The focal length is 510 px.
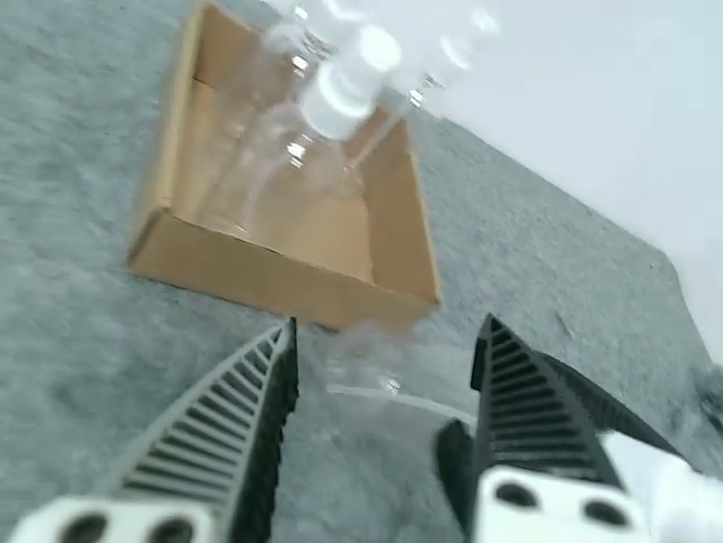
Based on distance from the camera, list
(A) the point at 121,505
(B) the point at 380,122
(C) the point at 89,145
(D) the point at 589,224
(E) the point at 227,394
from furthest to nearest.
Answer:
(D) the point at 589,224, (B) the point at 380,122, (C) the point at 89,145, (E) the point at 227,394, (A) the point at 121,505

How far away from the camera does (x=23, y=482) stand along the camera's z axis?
189 mm

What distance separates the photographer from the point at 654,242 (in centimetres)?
77.6

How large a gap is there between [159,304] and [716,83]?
0.628m

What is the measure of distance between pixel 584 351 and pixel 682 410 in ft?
0.493

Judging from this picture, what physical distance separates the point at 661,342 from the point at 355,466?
1.557 ft

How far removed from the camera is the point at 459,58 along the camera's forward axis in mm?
344

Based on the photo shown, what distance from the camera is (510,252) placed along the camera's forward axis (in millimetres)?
518

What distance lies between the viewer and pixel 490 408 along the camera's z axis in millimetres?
98

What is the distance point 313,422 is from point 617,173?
575mm

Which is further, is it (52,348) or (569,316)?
(569,316)

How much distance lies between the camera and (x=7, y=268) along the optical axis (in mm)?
231

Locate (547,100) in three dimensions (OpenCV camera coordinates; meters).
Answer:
(0.214, -0.203, 0.592)

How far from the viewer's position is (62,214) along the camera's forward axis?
0.266m

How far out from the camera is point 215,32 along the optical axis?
0.364 meters

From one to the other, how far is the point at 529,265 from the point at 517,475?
1.544ft

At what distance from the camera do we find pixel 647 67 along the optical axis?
1.826ft

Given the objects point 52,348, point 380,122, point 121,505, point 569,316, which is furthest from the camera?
point 569,316

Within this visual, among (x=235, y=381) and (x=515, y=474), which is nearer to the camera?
(x=515, y=474)

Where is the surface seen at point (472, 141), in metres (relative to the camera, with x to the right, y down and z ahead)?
(0.127, -0.154, 0.585)

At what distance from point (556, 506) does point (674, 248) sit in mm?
845

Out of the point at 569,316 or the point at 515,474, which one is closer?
the point at 515,474

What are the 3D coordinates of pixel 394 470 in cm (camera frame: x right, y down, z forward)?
(1.9, 11.1, 29.5)
